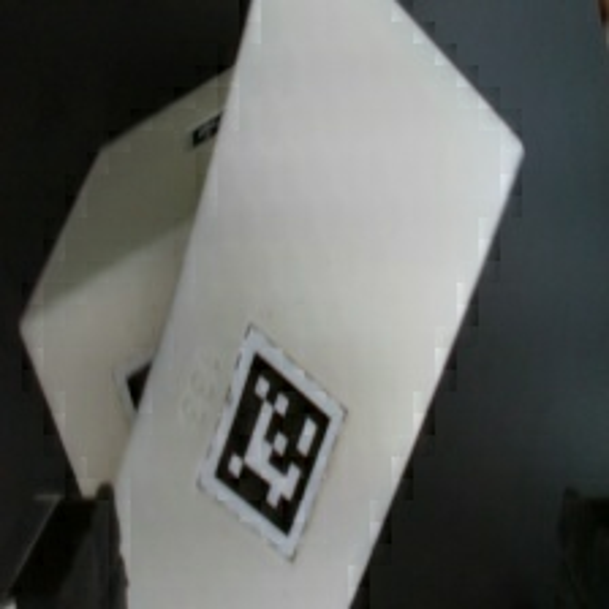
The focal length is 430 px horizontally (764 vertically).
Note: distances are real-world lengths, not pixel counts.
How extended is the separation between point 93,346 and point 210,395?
0.047m

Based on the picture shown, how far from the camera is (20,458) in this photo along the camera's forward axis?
0.257 meters

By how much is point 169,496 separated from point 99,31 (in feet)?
0.584

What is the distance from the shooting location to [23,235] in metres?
0.232

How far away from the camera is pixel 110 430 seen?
0.420 feet

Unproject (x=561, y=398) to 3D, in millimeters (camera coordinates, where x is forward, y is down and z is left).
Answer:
(366, 47, -215)

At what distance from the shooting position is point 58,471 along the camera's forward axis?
0.867 ft

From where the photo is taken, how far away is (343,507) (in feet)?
0.330

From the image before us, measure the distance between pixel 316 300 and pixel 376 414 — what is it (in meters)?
0.020

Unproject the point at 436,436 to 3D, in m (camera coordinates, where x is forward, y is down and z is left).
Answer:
(0.337, 0.060, -0.100)

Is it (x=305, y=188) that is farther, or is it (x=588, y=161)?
(x=588, y=161)

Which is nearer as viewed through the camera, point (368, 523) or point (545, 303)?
point (368, 523)

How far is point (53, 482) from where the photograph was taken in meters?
0.265

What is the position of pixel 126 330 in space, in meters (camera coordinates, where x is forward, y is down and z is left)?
(0.123, 0.005, 0.052)

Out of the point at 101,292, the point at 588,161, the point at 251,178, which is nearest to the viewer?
the point at 251,178

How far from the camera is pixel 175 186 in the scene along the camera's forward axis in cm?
14.5

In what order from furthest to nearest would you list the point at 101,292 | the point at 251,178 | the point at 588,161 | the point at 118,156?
the point at 588,161, the point at 118,156, the point at 101,292, the point at 251,178

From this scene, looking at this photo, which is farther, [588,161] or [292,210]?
[588,161]

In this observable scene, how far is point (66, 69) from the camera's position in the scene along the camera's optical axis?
8.73 inches

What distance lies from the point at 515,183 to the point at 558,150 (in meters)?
0.037

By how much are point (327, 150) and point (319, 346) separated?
24mm

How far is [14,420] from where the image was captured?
0.824 feet
